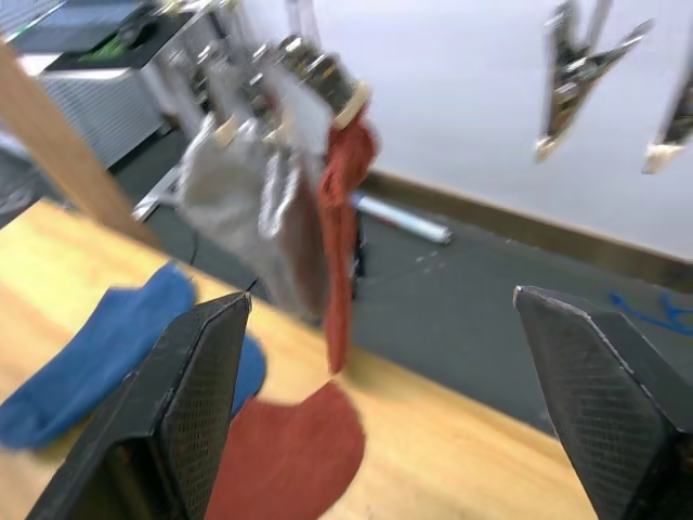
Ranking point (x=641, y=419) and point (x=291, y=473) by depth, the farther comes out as point (x=291, y=473).
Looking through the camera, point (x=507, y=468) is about 29.6 centimeters away.
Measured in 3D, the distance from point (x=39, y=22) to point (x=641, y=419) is 153.0 centimeters.
